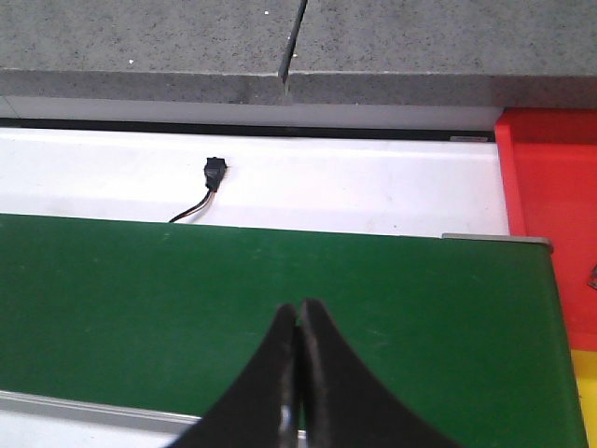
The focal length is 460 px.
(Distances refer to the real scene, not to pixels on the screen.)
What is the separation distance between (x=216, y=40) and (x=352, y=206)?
23.5 centimetres

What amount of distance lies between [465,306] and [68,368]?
0.282m

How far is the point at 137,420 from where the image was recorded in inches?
12.55

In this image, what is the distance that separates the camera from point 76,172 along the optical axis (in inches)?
21.38

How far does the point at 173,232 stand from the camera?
1.264ft

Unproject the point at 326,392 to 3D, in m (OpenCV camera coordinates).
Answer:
(0.005, 0.029, 0.073)

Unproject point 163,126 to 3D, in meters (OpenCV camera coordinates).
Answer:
(-0.164, -0.108, 0.575)

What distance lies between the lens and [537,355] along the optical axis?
11.73 inches

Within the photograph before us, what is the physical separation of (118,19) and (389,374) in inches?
19.73

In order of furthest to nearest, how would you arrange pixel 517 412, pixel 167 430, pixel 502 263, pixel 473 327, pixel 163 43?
pixel 163 43 → pixel 167 430 → pixel 502 263 → pixel 473 327 → pixel 517 412

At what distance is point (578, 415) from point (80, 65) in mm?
541

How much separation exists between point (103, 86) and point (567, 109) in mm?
481

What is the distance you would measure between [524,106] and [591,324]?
20.8 cm

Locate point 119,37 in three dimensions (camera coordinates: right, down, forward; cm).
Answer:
(-20.0, -20.0, 52.9)

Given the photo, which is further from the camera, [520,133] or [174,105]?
[174,105]

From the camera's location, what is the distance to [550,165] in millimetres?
471

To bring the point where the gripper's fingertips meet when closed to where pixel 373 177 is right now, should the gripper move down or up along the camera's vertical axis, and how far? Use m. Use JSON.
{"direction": "up", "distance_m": 0.070}

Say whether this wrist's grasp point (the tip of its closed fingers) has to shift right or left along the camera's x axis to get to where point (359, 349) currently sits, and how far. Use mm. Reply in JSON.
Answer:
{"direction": "right", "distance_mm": 41}

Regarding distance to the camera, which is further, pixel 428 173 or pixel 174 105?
pixel 174 105

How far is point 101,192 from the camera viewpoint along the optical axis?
519 mm

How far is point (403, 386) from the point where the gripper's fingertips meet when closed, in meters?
0.206

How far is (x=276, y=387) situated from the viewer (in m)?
0.075

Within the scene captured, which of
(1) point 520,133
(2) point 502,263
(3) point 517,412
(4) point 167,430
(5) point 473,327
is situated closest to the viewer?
(3) point 517,412

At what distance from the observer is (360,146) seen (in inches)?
20.44

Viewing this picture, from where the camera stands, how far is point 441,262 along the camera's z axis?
0.343 metres

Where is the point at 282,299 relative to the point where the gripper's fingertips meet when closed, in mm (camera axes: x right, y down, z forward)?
(-13, 31, 223)
